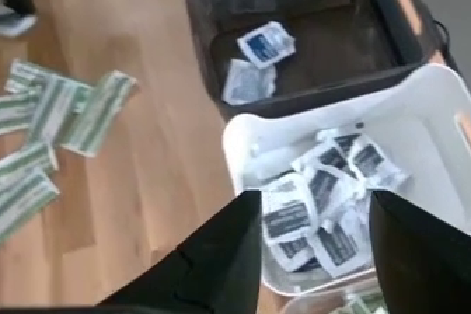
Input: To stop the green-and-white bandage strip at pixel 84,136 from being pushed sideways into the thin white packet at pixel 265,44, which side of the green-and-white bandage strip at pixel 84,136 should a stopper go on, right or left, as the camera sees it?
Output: Right.
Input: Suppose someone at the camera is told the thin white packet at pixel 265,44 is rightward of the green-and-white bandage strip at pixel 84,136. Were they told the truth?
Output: Yes.
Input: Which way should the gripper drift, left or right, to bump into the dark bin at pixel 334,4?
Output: Right.
